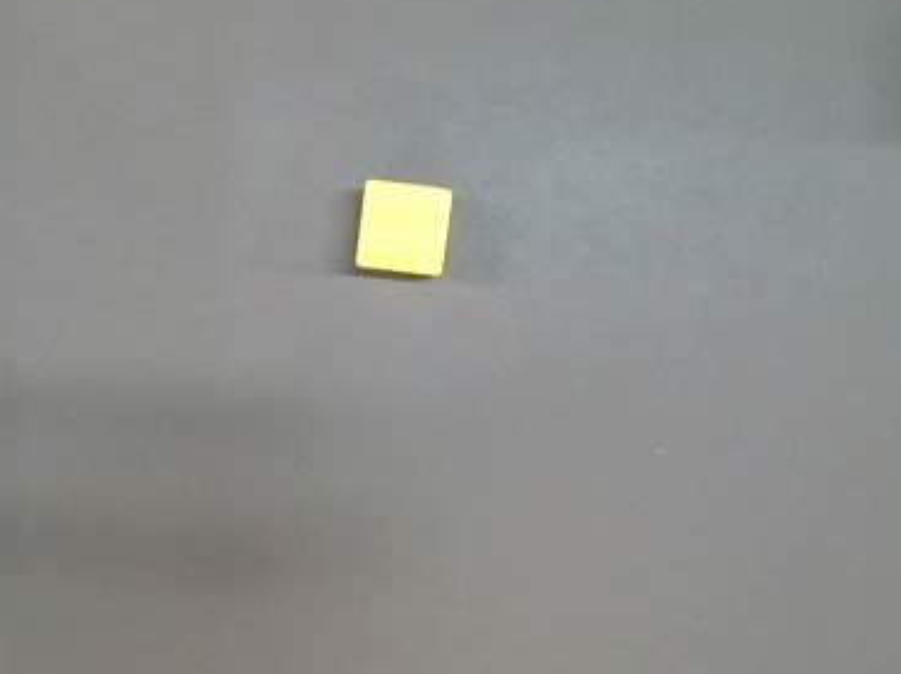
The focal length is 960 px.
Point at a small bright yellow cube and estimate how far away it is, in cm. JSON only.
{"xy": [401, 238], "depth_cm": 54.5}
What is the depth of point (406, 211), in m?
0.542
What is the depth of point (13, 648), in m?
0.647
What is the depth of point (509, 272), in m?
0.589
